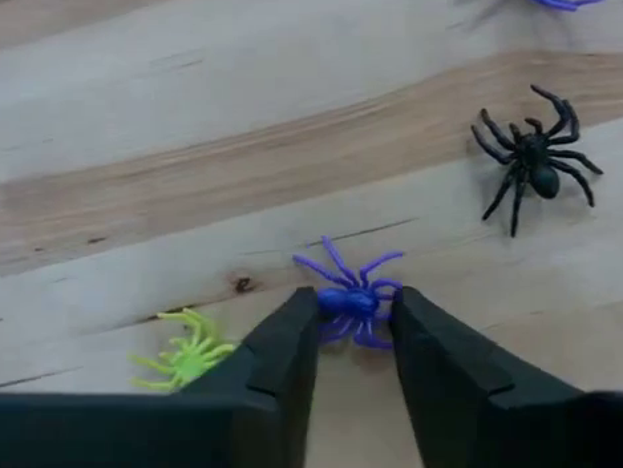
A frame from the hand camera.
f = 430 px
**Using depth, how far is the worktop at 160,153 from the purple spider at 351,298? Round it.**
Around 0.06 m.

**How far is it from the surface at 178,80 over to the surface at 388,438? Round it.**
The distance is about 0.10 m.

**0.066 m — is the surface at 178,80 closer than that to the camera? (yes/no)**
no

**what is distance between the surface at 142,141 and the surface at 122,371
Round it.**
The distance is about 0.06 m.

